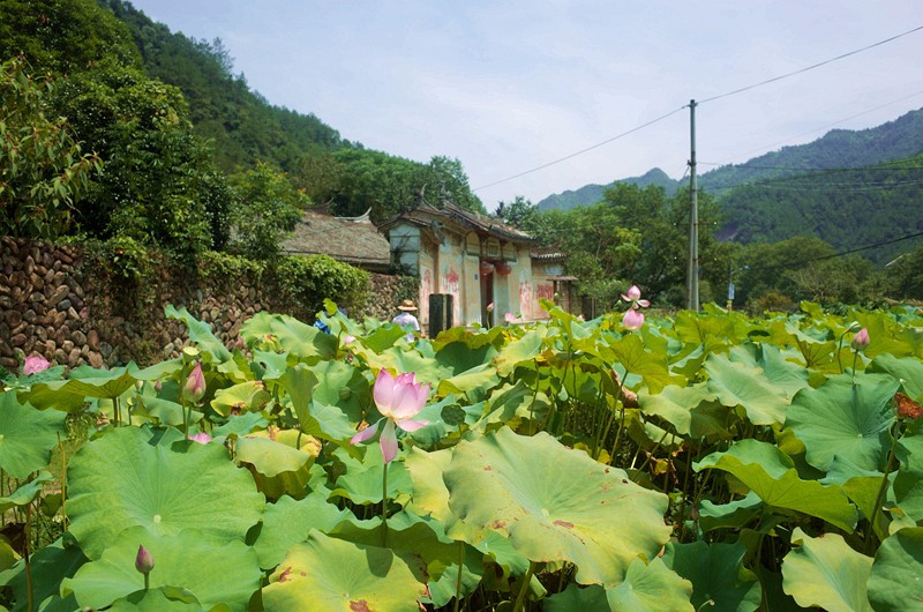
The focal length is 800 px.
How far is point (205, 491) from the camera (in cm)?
182.9
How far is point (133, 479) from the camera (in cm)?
183.1
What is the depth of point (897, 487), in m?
1.843
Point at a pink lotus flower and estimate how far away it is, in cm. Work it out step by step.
Pixel: (395, 410)
Endpoints: (382, 456), (410, 373)
Span in the image = sqrt((410 - 382)**2 + (456 - 373)**2) = 88 px
Actual span ~ 19.9 cm
Distance = focal length * actual span / span in the image = 800 * 19.9 / 88 = 180.9 cm
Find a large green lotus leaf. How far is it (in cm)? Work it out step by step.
Pixel: (556, 504)
Endpoints: (450, 464), (662, 543)
Span in the image = sqrt((662 - 450)**2 + (543 - 464)**2) = 226 px
Actual span ~ 50.2 cm
Distance = focal length * actual span / span in the image = 800 * 50.2 / 226 = 177.7 cm
